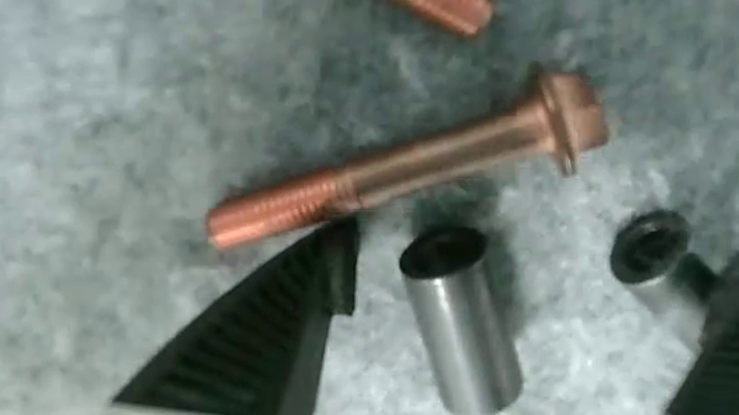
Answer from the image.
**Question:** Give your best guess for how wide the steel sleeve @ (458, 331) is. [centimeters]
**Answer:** 1.5 cm

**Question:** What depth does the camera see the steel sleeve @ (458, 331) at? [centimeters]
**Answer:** 11.5 cm

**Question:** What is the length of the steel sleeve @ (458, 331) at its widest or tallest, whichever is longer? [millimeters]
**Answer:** 38 mm

